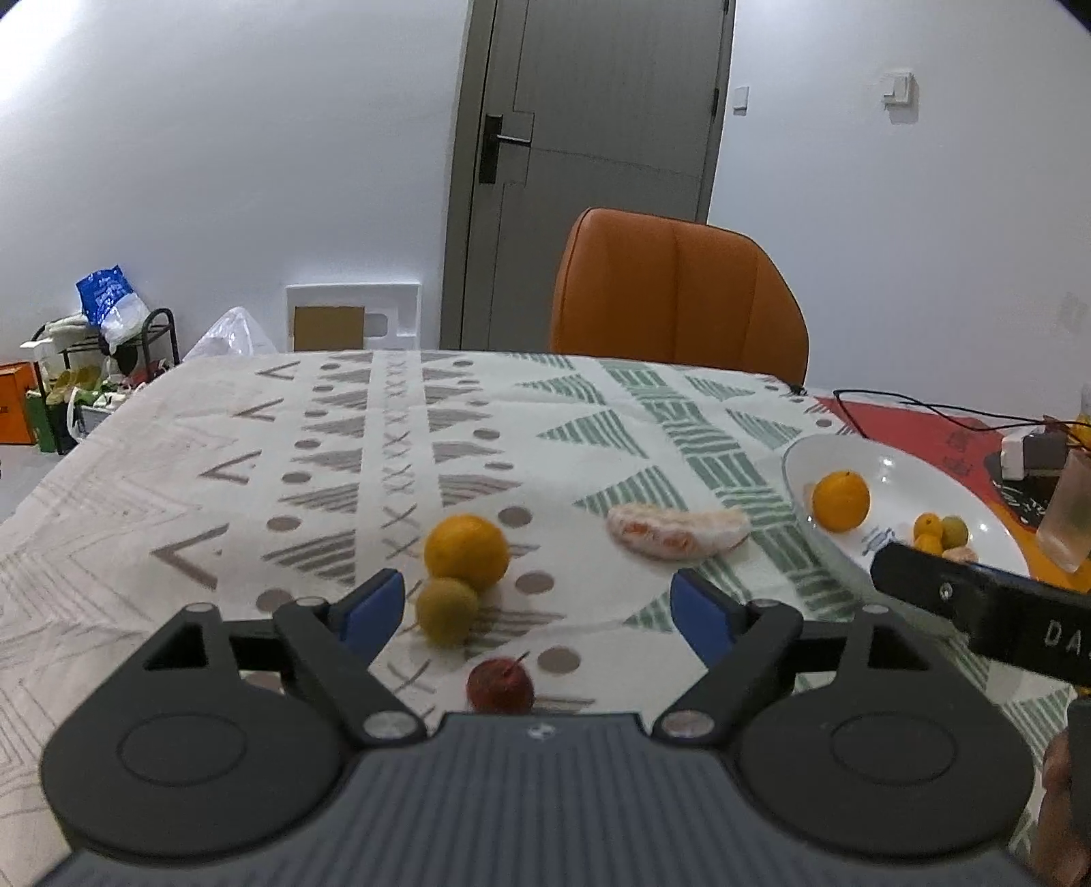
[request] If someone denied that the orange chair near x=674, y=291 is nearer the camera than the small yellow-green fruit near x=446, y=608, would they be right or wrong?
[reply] Right.
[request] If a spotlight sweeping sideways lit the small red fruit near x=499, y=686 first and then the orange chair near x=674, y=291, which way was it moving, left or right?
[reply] Right.
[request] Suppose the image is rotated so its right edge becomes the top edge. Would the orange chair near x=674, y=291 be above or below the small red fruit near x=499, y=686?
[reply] Above.
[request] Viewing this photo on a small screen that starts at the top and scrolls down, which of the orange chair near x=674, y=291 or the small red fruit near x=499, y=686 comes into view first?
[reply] The orange chair.
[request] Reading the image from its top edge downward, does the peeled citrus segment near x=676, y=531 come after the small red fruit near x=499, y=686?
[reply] No.
